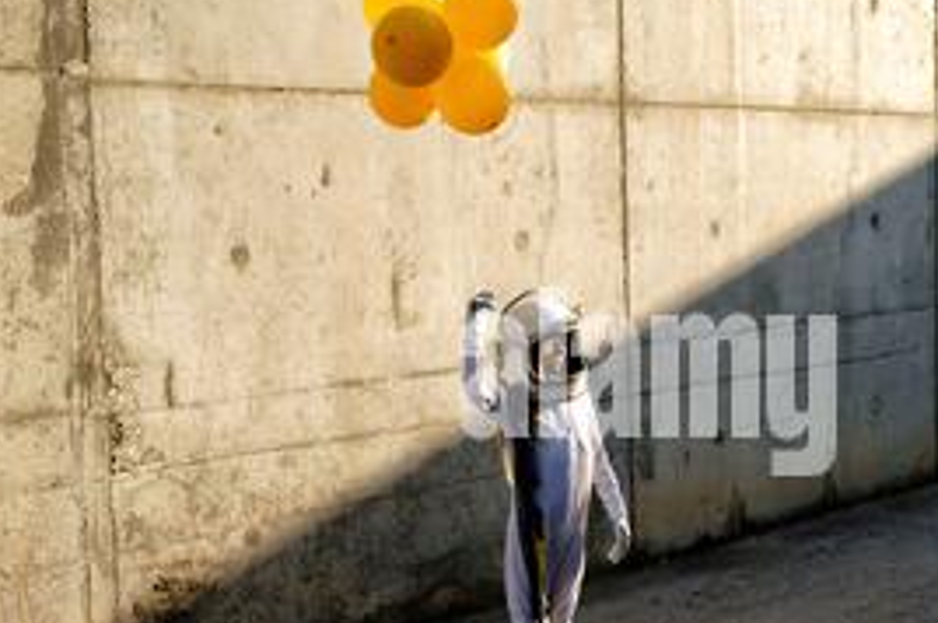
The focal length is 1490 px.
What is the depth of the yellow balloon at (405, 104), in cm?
537.5
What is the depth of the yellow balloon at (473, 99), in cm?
540.2
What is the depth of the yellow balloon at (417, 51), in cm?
519.9
